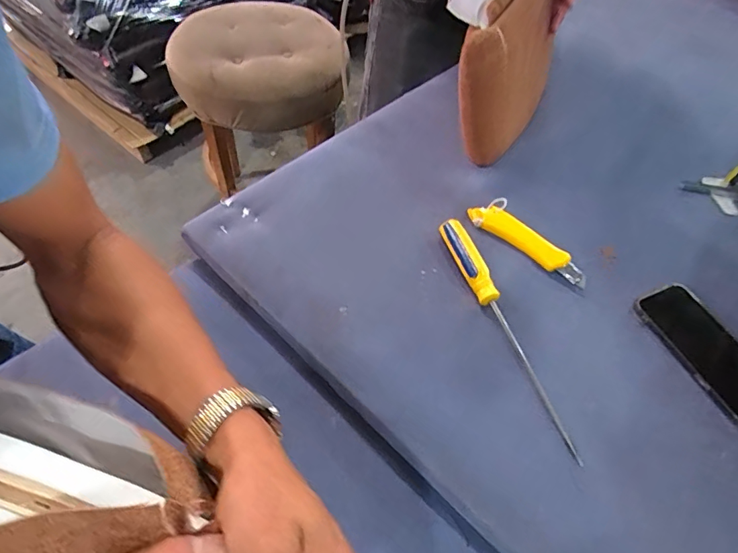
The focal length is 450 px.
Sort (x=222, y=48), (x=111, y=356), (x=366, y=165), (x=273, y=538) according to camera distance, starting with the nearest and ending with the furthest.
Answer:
(x=273, y=538) → (x=111, y=356) → (x=366, y=165) → (x=222, y=48)

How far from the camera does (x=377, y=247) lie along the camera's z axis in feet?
1.921

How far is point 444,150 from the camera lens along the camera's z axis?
0.658 m

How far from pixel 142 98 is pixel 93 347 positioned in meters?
1.597

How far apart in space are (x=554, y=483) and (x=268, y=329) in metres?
0.336

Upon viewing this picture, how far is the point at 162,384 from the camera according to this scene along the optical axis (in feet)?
0.966

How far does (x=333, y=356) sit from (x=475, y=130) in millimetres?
365

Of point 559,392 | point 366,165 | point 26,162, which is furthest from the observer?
point 366,165

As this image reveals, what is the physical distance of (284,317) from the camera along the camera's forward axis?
19.95 inches

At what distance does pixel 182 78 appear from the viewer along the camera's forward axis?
1111 millimetres

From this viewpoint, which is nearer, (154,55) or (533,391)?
(533,391)

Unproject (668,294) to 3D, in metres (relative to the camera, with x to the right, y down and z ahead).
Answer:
(0.352, 0.022, 0.530)

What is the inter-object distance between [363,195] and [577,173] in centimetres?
33.2

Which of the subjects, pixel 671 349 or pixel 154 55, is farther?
pixel 154 55

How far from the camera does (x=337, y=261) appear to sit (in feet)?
1.860

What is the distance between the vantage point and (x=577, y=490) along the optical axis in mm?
423

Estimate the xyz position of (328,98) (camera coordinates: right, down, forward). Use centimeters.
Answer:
(-9.7, -42.3, 107.3)

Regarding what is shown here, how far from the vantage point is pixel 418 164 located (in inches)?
25.48

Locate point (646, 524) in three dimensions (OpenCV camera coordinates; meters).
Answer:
(0.256, 0.229, 0.416)

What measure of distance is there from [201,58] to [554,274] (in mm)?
977

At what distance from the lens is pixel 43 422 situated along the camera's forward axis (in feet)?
0.922

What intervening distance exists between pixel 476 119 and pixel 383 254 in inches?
8.81
